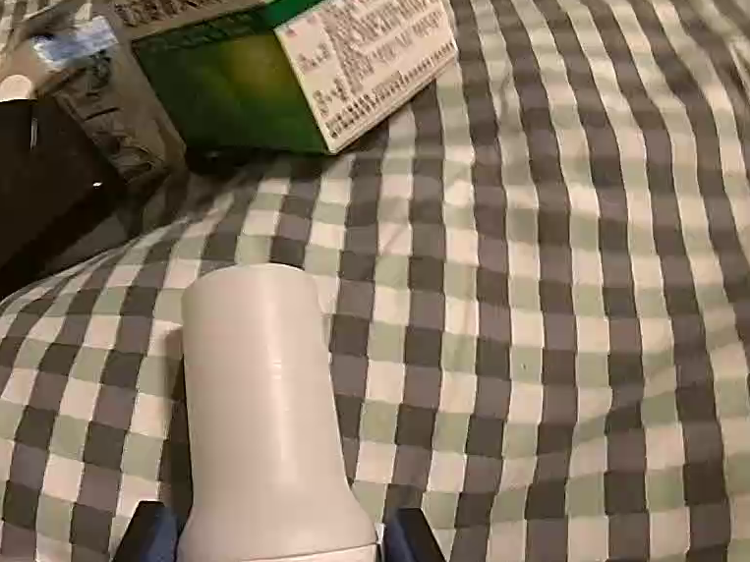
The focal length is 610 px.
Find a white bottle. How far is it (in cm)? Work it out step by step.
Position in the image: (267, 480)
Edges: (179, 518), (352, 490)
Span in the image = sqrt((352 - 179)^2 + (518 - 490)^2) = 175 px
Actual span: about 3.5 cm
Distance from the camera = focal length * actual span / span in the image = 610 * 3.5 / 175 = 12.2 cm
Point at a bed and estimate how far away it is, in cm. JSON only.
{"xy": [674, 294], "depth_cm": 14.0}
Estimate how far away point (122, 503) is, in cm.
13.7
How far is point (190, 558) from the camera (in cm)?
10.9
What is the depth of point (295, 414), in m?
0.120
